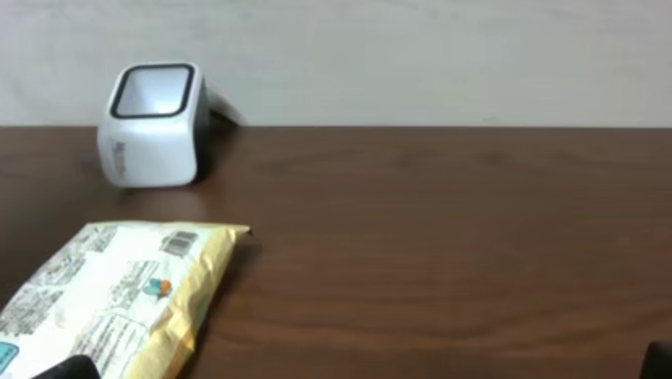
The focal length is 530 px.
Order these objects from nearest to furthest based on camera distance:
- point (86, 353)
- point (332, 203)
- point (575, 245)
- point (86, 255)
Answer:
point (86, 353)
point (86, 255)
point (575, 245)
point (332, 203)

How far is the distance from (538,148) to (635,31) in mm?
148

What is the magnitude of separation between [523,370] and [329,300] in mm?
131

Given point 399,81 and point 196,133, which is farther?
point 399,81

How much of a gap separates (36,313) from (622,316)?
1.163ft

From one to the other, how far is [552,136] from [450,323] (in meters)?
0.314

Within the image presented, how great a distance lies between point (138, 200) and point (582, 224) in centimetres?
38.4

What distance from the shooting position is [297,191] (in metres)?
0.481

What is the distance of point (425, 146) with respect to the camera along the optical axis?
0.549m

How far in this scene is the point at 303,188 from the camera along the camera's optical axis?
48.7cm

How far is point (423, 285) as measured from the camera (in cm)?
35.8

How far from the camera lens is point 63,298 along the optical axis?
0.315 meters

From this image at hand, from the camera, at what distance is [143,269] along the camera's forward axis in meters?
0.328

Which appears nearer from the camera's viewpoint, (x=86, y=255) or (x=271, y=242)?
(x=86, y=255)

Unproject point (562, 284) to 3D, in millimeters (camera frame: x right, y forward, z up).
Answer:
(156, 351, -65)

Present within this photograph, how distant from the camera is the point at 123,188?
1.658ft

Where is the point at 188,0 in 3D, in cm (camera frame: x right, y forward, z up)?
(-15.1, 55.4, 19.4)

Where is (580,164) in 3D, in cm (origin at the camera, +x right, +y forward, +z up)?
(23.7, 49.8, 2.4)

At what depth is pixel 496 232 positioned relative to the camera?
40.9cm

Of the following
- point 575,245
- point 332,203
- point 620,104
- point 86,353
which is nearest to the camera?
point 86,353

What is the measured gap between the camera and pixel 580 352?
29.9cm

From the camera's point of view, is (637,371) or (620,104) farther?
(620,104)

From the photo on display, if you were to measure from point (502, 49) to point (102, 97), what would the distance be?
1.475 feet
